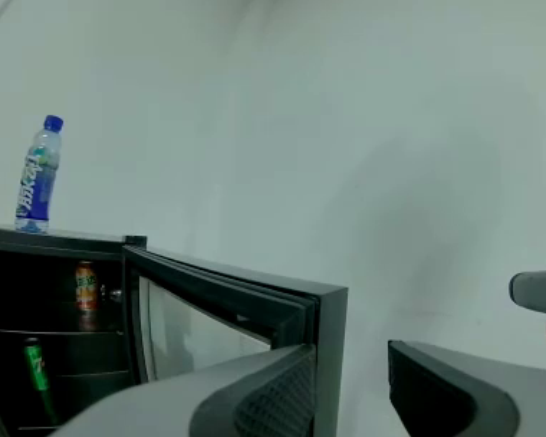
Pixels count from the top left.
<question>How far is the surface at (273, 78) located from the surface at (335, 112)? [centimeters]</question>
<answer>Approx. 35.6 centimeters.</answer>
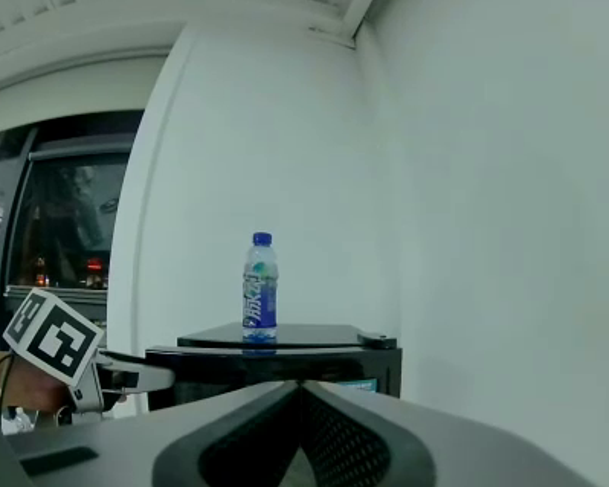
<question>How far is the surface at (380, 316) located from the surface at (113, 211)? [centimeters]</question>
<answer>Approx. 133.7 centimeters.</answer>
